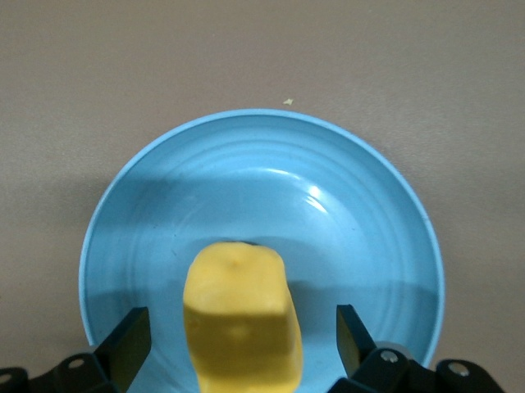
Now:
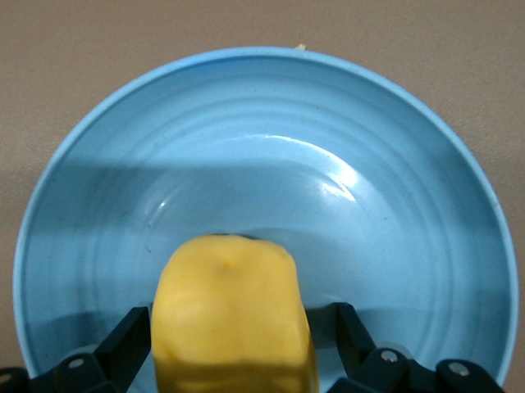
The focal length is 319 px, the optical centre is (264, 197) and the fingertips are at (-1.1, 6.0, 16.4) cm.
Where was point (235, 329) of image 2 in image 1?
[241, 306]
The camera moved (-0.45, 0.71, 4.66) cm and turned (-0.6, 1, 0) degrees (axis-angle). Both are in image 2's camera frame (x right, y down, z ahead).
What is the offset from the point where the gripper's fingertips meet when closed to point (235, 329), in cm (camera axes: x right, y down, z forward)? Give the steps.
In image 1: (241, 306)
Lens distortion: small
With the camera's turn undone = (241, 306) rotated by (0.6, -1, 0) degrees = (235, 302)
Disparity in y = 302 − 329 = -27 px
Pixels from centre = 302 − 197 = 105 px
Depth = (focal length × move down − pixels from centre × move ahead) / disparity = (319 × 0.71 − 105 × 4.66) / (-27) = (226.49 − 489.3) / (-27) = -262.81 / (-27) = 9.7 cm
Right of the camera = (x − centre x) × depth / focal length = (235 − 264) × 9.7 / 319 = -0.9 cm
Down from the camera = (y − centre y) × depth / focal length = (329 − 197) × 9.7 / 319 = 4.0 cm
Offset = (right, down, depth) − fingertips = (-0.9, 4.0, 9.7) − (-1.1, 6.0, 16.4) = (0.2, -2.0, -6.7) cm
Would closing now pinch that exact spot? no
